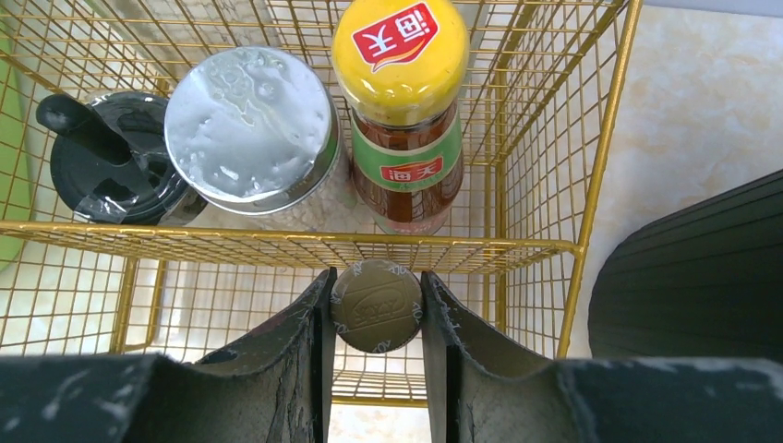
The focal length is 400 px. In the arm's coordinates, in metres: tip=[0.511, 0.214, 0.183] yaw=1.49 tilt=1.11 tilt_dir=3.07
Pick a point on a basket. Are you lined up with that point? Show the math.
Basket: pixel (550, 97)
Where the gripper would land if it went straight down: (381, 279)
Error right in the image: about 0.081 m
Error up in the image: about 0.091 m
Image right, in the arm's axes = (cos(yaw), sin(yaw)) = (cos(1.49), sin(1.49)) = (0.081, 0.997)
Image up, in the arm's axes = (-sin(yaw), cos(yaw)) = (-0.997, 0.081)
Move = error right * image right + error up * image up = 0.081 * (0.081, 0.997) + 0.091 * (-0.997, 0.081) = (-0.084, 0.088) m
Goal = tip + move = (0.511, 0.214) + (-0.084, 0.088) = (0.427, 0.302) m
Length of the move = sqrt((-0.084)^2 + 0.088^2) = 0.122 m
Lined up (within 0.02 m)? 0.122 >= 0.02, so no
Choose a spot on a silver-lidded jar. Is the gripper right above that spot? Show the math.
Silver-lidded jar: pixel (254, 136)
Where the gripper would land if it went straight down: (381, 279)
Error right in the image: about -0.042 m
Error up in the image: about 0.044 m
Image right, in the arm's axes = (cos(yaw), sin(yaw)) = (cos(1.49), sin(1.49)) = (0.081, 0.997)
Image up, in the arm's axes = (-sin(yaw), cos(yaw)) = (-0.997, 0.081)
Move = error right * image right + error up * image up = -0.042 * (0.081, 0.997) + 0.044 * (-0.997, 0.081) = (-0.047, -0.038) m
Goal = tip + move = (0.511, 0.214) + (-0.047, -0.038) = (0.464, 0.176) m
Length of the move = sqrt((-0.047)^2 + (-0.038)^2) = 0.060 m
Lined up (within 0.02 m)? 0.060 >= 0.02, so no
